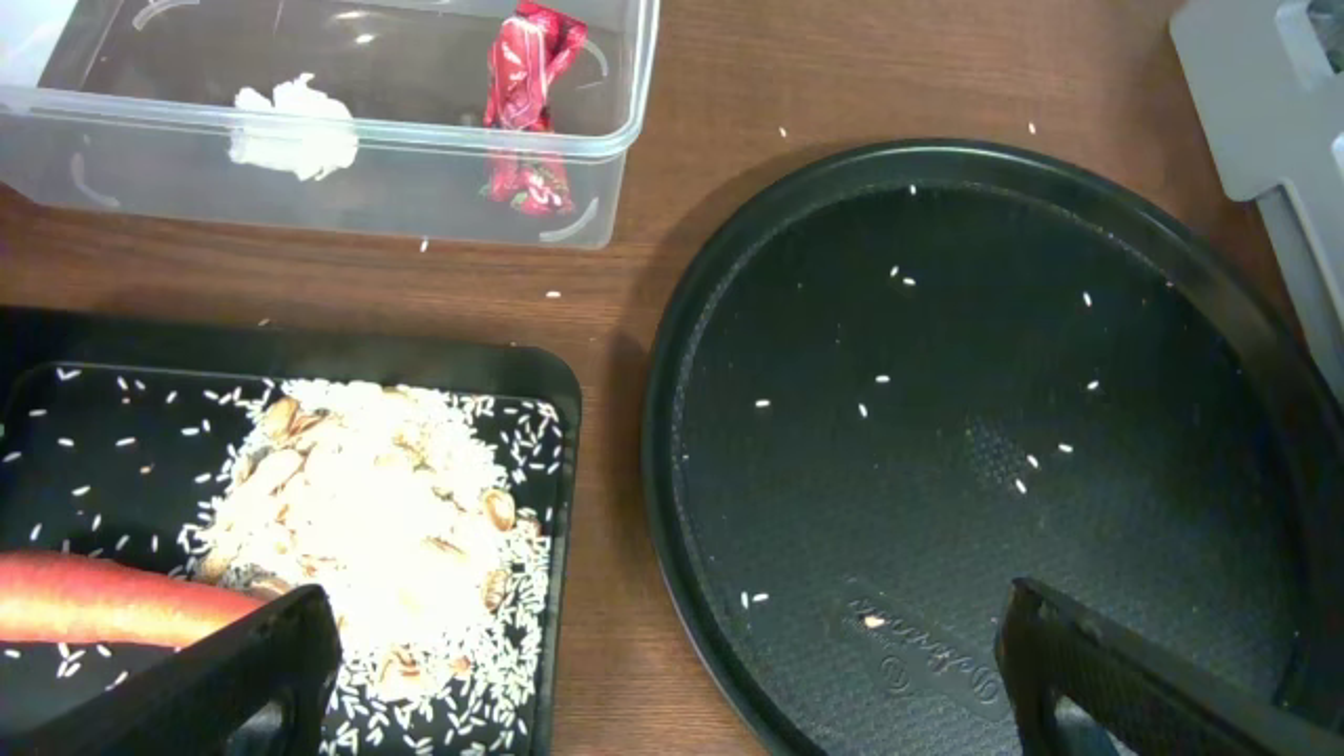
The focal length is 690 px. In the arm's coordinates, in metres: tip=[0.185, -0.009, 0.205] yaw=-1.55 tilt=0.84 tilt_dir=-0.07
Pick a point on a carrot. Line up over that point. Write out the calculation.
Carrot: at (76, 599)
Where the gripper would land: (620, 642)
Offset right in the image ≈ -0.204 m
Offset up in the image ≈ 0.011 m
Image right, in the arm's axes = (cos(yaw), sin(yaw)) = (cos(-1.55), sin(-1.55)) = (0.021, -1.000)
Image up, in the arm's axes = (-sin(yaw), cos(yaw)) = (1.000, 0.021)
Move = offset right × image right + offset up × image up = -0.204 × (0.021, -1.000) + 0.011 × (1.000, 0.021) = (0.007, 0.204) m
New position = tip + move = (0.185, -0.009) + (0.007, 0.204) = (0.192, 0.195) m
Length of the move = √(0.007² + 0.204²) = 0.204 m
Lined up to begin with (within 0.02 m)? 0.204 ≥ 0.02, so no
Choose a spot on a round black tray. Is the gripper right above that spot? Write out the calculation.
Round black tray: at (988, 395)
Where the gripper would land: (620, 642)
Offset right in the image ≈ 0.187 m
Offset up in the image ≈ 0.121 m
Image right, in the arm's axes = (cos(yaw), sin(yaw)) = (cos(-1.55), sin(-1.55)) = (0.021, -1.000)
Image up, in the arm's axes = (-sin(yaw), cos(yaw)) = (1.000, 0.021)
Move = offset right × image right + offset up × image up = 0.187 × (0.021, -1.000) + 0.121 × (1.000, 0.021) = (0.125, -0.184) m
New position = tip + move = (0.185, -0.009) + (0.125, -0.184) = (0.310, -0.193) m
Length of the move = √(0.125² + (-0.184)²) = 0.222 m
Lined up (within 0.02 m)? 0.222 ≥ 0.02, so no
